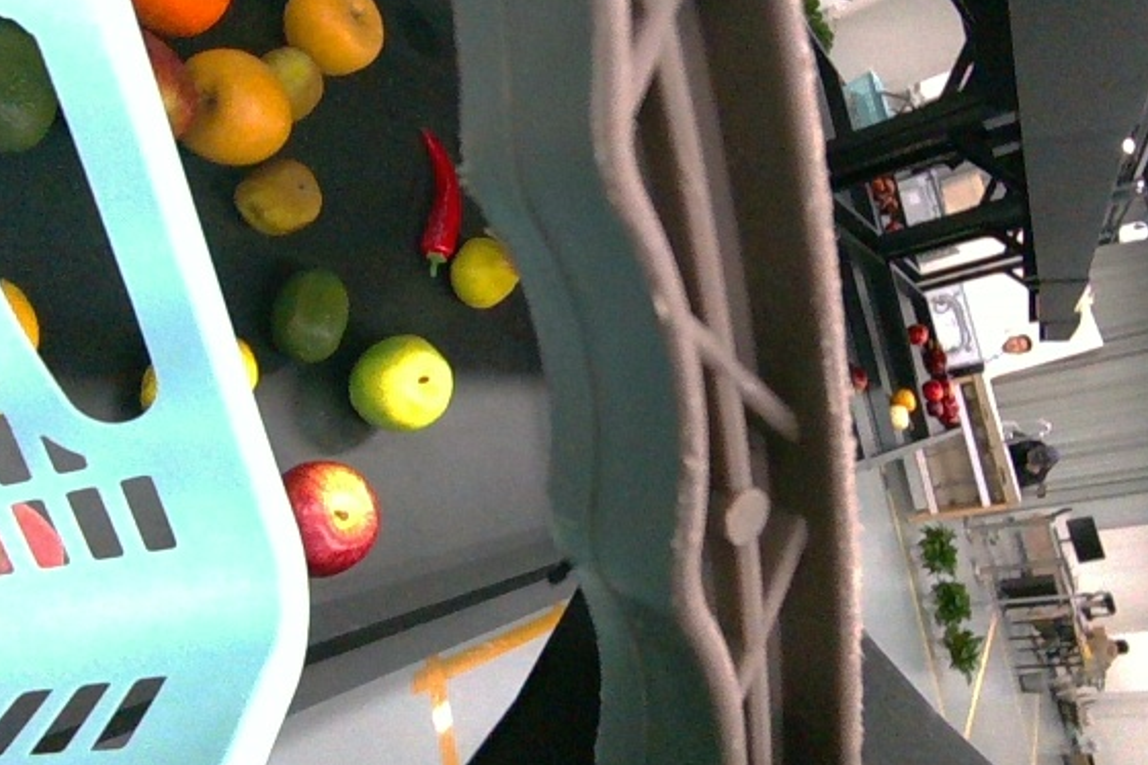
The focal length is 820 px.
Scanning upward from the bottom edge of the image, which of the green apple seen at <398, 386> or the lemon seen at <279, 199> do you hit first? The green apple.
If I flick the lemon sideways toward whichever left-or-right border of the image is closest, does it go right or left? Left.
